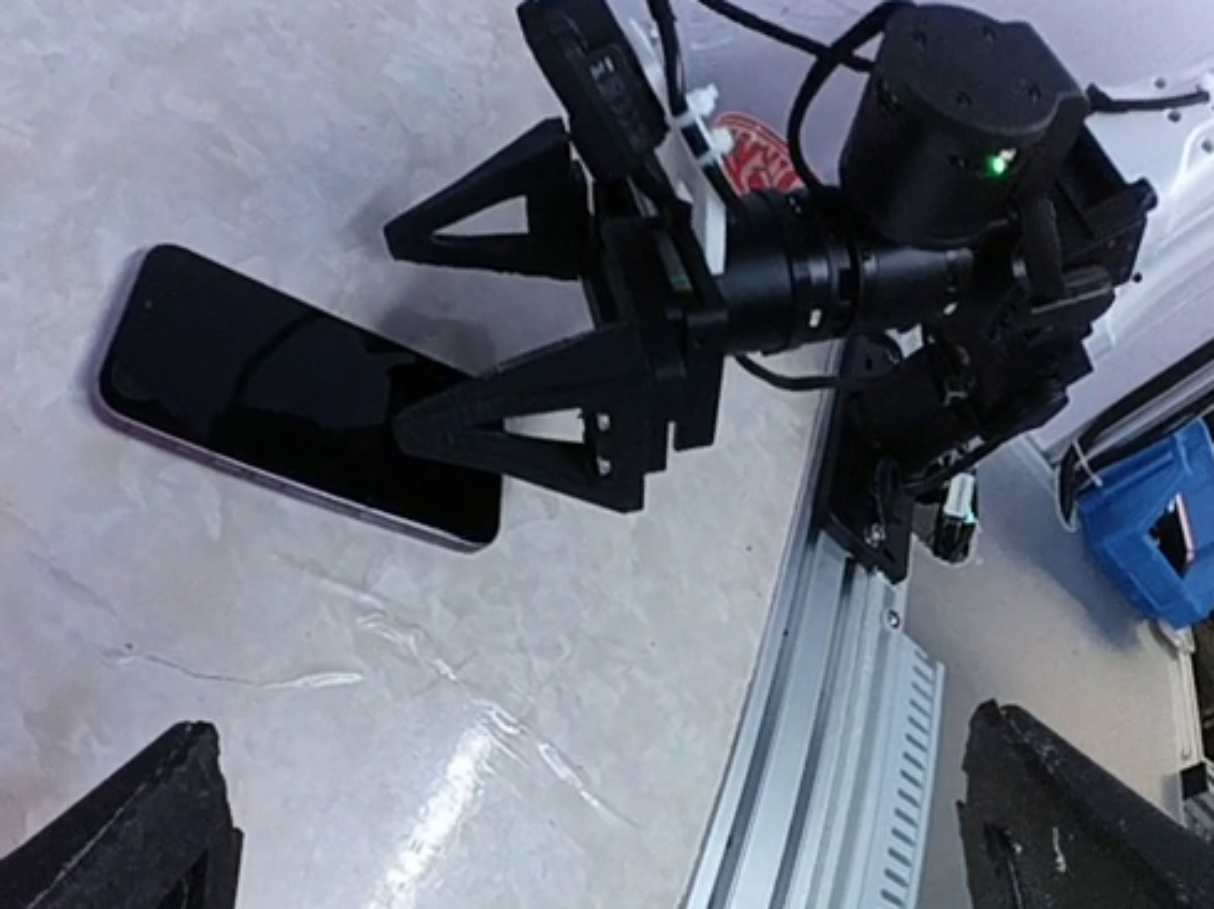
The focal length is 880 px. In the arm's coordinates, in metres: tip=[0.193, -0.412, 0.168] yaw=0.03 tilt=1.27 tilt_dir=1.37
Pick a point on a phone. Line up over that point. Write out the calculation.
Phone: at (221, 370)
Where the gripper would land: (237, 870)
Error right in the picture ≈ -0.038 m
Error up in the picture ≈ 0.150 m
Picture right, in the arm's axes = (cos(yaw), sin(yaw)) = (cos(0.03), sin(0.03)) = (1.000, 0.030)
Picture up, in the arm's axes = (-sin(yaw), cos(yaw)) = (-0.030, 1.000)
Move = error right · picture right + error up · picture up = -0.038 · (1.000, 0.030) + 0.150 · (-0.030, 1.000) = (-0.042, 0.149) m
Goal = tip + move = (0.193, -0.412) + (-0.042, 0.149) = (0.151, -0.263) m
Length of the move = √((-0.042)² + 0.149²) = 0.155 m
Lined up before moving (within 0.02 m)? 0.155 ≥ 0.02, so no
